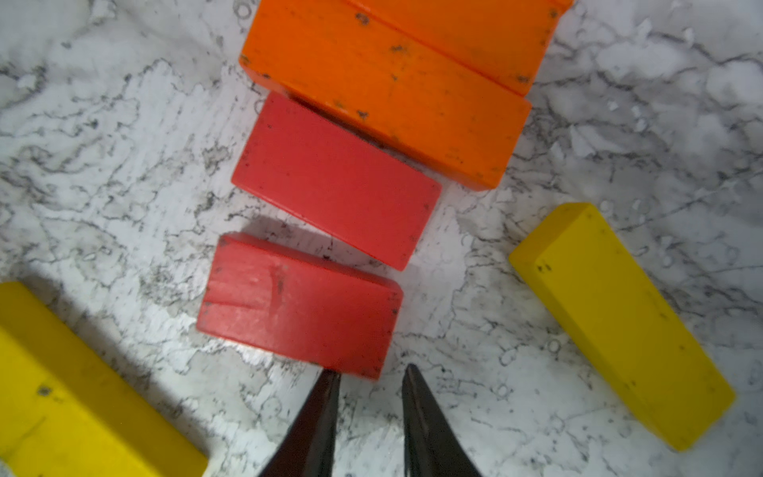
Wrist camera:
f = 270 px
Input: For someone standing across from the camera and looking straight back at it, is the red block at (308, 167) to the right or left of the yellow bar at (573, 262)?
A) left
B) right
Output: B)
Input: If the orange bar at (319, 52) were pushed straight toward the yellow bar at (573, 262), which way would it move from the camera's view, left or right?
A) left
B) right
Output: B)
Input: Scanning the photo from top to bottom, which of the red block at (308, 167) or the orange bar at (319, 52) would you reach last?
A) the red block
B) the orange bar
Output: A)
